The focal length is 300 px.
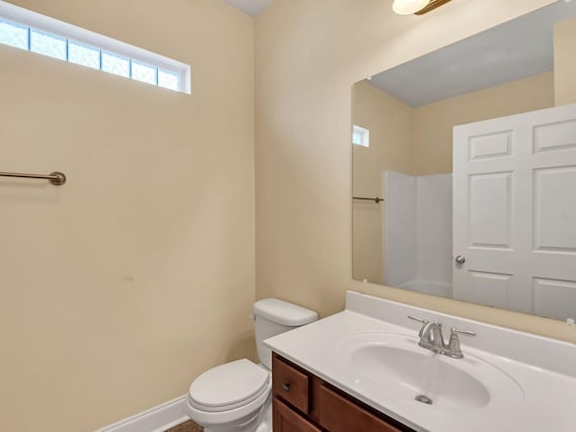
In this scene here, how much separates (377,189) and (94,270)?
1465mm

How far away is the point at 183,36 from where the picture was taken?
1784 mm

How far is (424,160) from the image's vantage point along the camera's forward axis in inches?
50.6

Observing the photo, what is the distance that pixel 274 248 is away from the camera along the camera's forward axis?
199cm

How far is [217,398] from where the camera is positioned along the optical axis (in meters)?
1.37

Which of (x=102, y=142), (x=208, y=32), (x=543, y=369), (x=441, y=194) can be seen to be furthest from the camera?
(x=208, y=32)

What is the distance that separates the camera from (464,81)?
47.0 inches

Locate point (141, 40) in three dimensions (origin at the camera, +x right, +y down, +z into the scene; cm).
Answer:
(-80, -96, 163)

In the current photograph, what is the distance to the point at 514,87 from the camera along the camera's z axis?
1063mm

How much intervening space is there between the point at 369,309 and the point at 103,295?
134 cm

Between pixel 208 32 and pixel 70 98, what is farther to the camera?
pixel 208 32

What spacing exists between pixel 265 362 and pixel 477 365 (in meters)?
1.12

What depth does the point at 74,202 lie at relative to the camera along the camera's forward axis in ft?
4.73

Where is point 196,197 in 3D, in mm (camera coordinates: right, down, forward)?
(-566, -113, 1855)

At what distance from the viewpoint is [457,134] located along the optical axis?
120 centimetres

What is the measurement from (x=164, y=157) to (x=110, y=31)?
668 mm

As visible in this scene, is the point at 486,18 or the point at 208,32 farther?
the point at 208,32

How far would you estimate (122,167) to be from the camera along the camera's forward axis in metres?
1.58

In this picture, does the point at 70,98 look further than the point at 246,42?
No

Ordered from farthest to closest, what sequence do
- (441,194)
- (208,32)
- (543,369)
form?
(208,32), (441,194), (543,369)

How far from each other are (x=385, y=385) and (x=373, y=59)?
1.37 m

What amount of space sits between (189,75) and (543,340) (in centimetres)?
207

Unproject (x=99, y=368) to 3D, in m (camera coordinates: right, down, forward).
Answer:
(-0.97, 0.79, 1.53)
